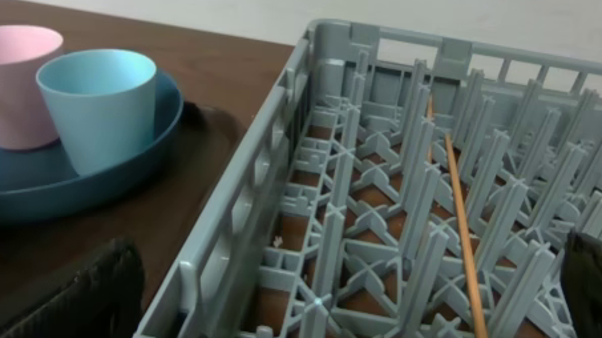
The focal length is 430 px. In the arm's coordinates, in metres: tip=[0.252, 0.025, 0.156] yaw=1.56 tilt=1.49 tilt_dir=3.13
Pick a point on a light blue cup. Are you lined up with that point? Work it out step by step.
Light blue cup: at (79, 76)
Going straight down, the gripper lands: below the image
Offset right in the image ≈ -0.197 m
Offset up in the image ≈ 0.232 m
Image right, in the arm's axes = (cos(yaw), sin(yaw)) = (cos(1.56), sin(1.56)) = (0.011, 1.000)
Image up, in the arm's axes = (-sin(yaw), cos(yaw)) = (-1.000, 0.011)
Move = offset right × image right + offset up × image up = -0.197 × (0.011, 1.000) + 0.232 × (-1.000, 0.011) = (-0.234, -0.194) m
Target = tip + move = (0.252, 0.025) + (-0.234, -0.194) = (0.018, -0.169) m
Length of the move = √((-0.234)² + (-0.194)²) = 0.304 m
Lined up (within 0.02 m)? 0.304 ≥ 0.02, so no
